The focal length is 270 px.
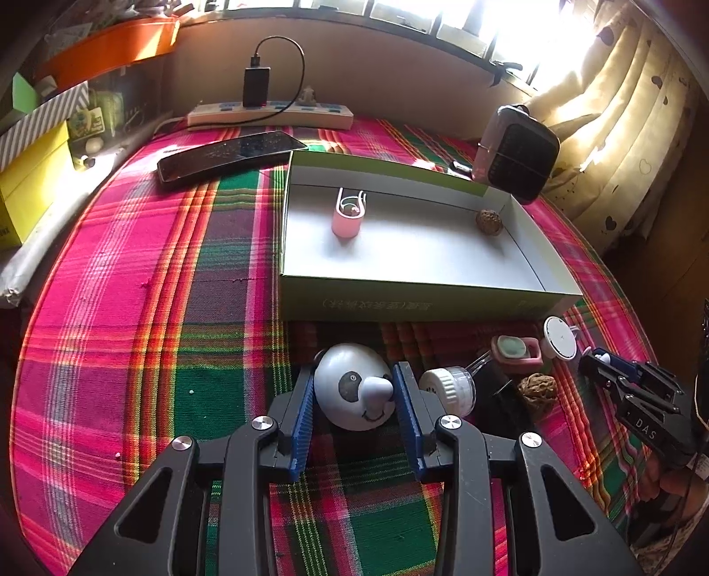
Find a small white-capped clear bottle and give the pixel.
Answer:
[447,389]

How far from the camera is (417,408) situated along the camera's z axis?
83mm

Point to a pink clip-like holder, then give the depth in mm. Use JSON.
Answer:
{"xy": [347, 217], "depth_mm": 180}

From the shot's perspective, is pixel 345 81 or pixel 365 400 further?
pixel 345 81

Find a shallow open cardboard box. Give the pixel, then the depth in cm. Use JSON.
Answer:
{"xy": [399, 301], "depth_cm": 14.1}

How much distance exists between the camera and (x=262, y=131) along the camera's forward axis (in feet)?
1.02

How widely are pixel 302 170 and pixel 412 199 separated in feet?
0.36

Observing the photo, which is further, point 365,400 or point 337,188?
point 337,188

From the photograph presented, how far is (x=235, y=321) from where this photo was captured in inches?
5.45

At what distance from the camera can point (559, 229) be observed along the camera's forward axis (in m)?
0.35

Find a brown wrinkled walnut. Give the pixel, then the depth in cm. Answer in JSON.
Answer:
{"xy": [488, 221], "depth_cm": 23.4}

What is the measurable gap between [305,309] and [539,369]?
0.15 metres

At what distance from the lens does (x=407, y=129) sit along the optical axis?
45.2cm

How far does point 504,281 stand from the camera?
0.689 feet

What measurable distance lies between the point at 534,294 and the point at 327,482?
166 millimetres

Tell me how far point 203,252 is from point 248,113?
0.920 ft

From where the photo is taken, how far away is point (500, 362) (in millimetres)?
138

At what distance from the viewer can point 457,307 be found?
0.504ft

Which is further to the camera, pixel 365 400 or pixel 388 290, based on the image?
pixel 388 290

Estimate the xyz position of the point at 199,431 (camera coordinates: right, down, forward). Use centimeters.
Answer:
(-7.1, 5.9, 10.0)

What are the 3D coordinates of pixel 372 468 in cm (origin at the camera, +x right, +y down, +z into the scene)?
(0.8, 7.7, 10.8)
